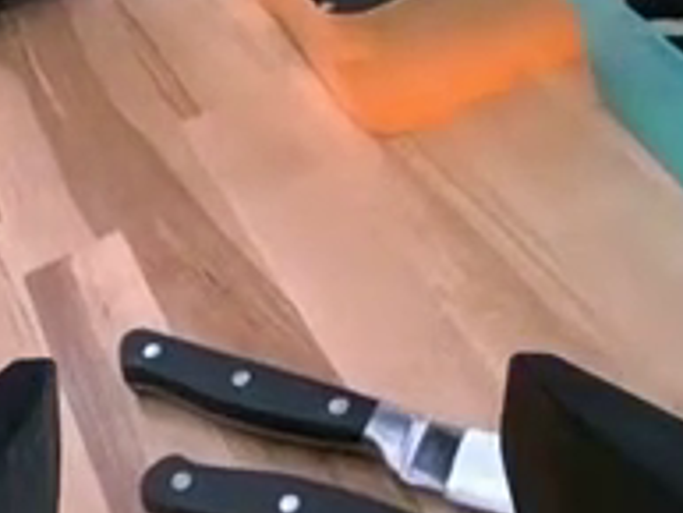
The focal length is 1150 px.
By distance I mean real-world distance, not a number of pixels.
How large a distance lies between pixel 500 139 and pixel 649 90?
0.222ft

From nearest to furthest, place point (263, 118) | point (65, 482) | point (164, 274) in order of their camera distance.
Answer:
point (65, 482) < point (164, 274) < point (263, 118)

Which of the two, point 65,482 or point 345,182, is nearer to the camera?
point 65,482

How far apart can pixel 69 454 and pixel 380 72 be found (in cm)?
18.4

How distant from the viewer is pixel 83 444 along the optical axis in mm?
393

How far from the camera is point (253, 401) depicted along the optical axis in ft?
1.219

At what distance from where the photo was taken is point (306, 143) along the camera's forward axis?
479mm

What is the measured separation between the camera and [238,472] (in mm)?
354

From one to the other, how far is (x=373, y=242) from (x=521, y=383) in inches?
12.88

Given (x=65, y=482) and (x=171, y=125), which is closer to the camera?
(x=65, y=482)

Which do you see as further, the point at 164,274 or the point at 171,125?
the point at 171,125

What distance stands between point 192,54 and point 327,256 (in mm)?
161

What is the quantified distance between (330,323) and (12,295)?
136 millimetres

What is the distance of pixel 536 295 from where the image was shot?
1.314ft

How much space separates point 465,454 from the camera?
1.148 ft

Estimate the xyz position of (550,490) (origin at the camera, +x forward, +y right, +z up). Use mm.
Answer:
(98, 17, -19)

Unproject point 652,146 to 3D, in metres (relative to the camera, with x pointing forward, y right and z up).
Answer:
(0.429, 0.110, 0.040)

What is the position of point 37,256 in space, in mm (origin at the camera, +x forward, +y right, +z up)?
(465, -126, 0)

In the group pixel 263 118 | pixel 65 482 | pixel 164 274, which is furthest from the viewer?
pixel 263 118

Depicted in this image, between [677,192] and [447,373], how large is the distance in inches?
4.27

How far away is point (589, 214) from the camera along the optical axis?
42.1 centimetres

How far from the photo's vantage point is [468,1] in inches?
17.18

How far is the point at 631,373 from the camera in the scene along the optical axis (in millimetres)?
372
